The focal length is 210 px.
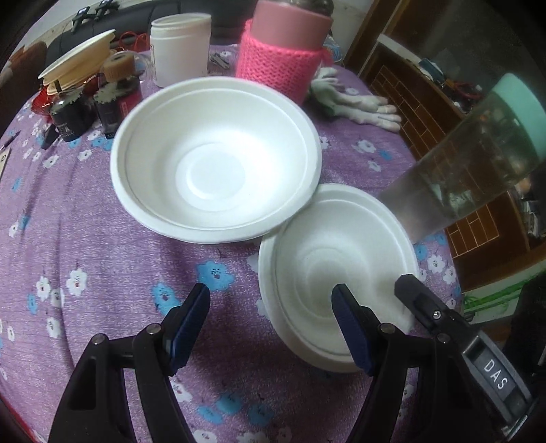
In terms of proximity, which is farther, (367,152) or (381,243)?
(367,152)

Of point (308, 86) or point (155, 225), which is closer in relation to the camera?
point (155, 225)

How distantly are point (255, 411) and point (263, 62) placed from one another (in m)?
0.273

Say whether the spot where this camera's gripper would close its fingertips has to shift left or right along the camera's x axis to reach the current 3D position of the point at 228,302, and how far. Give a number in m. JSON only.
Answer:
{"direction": "left", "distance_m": 0.030}

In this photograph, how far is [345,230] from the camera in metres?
0.170

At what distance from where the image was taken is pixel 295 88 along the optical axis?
0.164 meters

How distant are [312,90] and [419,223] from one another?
0.219 meters

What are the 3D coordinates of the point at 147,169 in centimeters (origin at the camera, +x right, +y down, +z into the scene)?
(-9.3, -4.6, 13.5)

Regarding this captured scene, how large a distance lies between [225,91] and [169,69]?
0.132m

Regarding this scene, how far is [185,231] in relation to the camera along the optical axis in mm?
102

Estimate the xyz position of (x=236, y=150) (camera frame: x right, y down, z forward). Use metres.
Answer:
(-0.032, -0.074, 0.184)

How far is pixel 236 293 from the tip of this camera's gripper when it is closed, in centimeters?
3.1

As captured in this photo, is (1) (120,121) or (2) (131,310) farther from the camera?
(1) (120,121)

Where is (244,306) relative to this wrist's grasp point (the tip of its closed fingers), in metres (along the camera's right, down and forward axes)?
(-0.019, 0.020, 0.012)

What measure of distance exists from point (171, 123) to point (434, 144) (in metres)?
0.857

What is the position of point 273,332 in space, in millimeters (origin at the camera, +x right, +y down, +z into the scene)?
(2, 73, 139)

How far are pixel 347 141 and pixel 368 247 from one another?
0.144 m

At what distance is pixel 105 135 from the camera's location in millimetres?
167

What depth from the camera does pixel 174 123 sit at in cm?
15.1

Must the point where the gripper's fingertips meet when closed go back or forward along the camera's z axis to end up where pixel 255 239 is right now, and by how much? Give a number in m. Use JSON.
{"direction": "forward", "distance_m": 0.036}

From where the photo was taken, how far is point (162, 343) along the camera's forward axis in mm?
67

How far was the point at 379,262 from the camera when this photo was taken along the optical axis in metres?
0.166

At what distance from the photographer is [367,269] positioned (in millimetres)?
170

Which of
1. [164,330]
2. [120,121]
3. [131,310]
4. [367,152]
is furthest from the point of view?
[367,152]

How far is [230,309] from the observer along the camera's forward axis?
14.0cm

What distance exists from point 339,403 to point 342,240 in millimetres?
143

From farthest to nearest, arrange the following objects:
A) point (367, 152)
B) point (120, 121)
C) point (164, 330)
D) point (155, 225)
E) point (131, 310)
point (367, 152)
point (120, 121)
point (131, 310)
point (155, 225)
point (164, 330)
